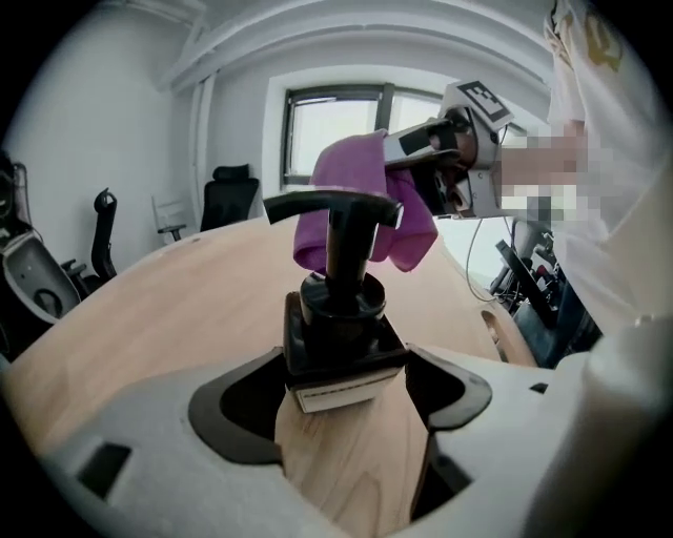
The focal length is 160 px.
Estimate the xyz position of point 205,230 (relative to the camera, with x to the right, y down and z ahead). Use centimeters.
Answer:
(-110.7, -31.6, 104.3)

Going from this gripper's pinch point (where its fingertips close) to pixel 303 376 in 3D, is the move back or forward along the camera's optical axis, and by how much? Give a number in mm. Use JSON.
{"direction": "back", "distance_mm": 37}

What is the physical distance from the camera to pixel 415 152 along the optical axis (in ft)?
0.369

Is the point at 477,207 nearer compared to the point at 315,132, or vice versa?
the point at 477,207

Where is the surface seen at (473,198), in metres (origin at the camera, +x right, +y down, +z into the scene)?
(0.132, -0.072, 0.125)

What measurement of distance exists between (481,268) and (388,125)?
55.50 inches

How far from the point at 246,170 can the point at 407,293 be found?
5.065 feet

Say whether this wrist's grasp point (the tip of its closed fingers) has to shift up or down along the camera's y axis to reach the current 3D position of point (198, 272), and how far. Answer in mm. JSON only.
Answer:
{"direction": "up", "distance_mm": 48}

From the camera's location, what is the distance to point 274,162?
1.216 metres

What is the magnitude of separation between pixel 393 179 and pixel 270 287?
0.201 m

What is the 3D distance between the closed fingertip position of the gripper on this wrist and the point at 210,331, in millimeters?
149

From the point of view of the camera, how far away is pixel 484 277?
114.5cm

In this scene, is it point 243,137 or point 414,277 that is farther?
point 243,137

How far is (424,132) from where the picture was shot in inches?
4.04

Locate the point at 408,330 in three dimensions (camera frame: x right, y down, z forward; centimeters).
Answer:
(7.9, 7.3, 17.5)

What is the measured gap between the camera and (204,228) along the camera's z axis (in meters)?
1.040

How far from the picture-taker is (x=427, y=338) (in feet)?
0.538

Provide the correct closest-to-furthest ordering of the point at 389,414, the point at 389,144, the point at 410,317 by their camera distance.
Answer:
the point at 389,414, the point at 389,144, the point at 410,317

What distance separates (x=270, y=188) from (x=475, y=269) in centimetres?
195.3

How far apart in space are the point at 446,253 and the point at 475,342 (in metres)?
0.342

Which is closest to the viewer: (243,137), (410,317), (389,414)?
(389,414)

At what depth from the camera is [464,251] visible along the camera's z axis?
1.113 metres

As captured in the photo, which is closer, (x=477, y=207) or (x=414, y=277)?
(x=477, y=207)

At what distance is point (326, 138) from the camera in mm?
1178

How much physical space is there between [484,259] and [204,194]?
8.017 ft

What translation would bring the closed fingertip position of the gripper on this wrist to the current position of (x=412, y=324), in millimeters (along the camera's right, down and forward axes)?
(81, 16, 75)

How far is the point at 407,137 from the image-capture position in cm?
10.9
